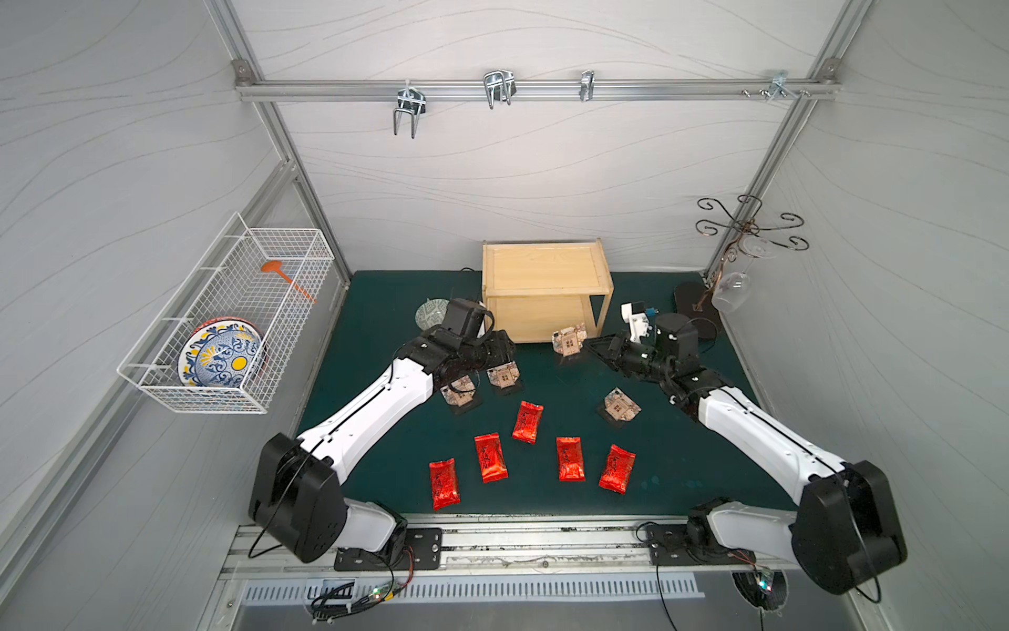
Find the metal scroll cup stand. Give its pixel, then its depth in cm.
(707, 227), 87.7 cm
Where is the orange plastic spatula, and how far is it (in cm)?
(271, 265), 79.9 cm
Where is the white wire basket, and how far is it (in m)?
(264, 286), 0.774 m
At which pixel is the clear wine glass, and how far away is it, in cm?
(732, 287), 90.9 cm
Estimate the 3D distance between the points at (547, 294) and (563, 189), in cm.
32.5
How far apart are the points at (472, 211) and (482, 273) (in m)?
0.256
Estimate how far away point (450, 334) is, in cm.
62.6
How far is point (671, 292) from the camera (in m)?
1.168
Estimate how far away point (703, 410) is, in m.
0.588
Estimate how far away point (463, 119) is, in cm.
89.0
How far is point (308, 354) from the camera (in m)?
1.071
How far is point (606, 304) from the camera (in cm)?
94.4
